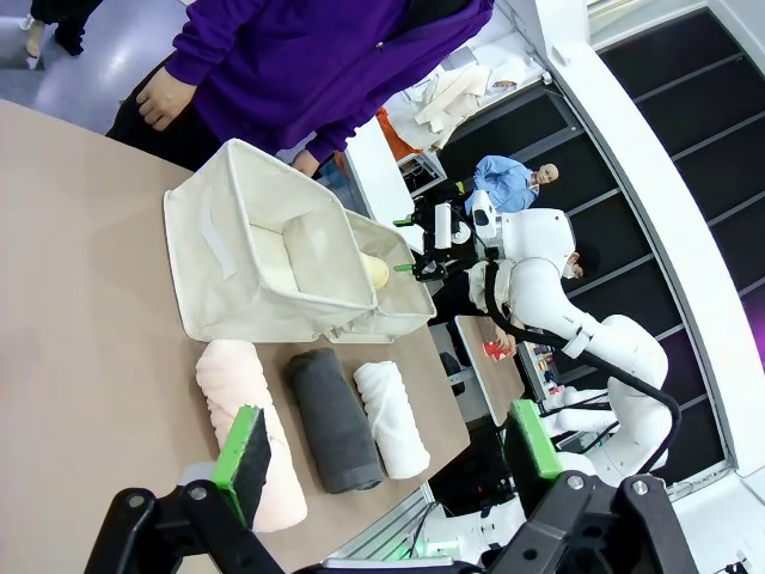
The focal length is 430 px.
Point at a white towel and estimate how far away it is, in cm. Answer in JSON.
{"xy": [378, 379], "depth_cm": 73.5}
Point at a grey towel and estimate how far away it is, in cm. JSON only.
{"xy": [336, 425], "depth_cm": 56.4}
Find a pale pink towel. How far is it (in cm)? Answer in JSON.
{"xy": [230, 370], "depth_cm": 43.9}
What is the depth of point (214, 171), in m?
0.50
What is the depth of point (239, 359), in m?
0.45
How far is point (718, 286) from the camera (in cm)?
323.6
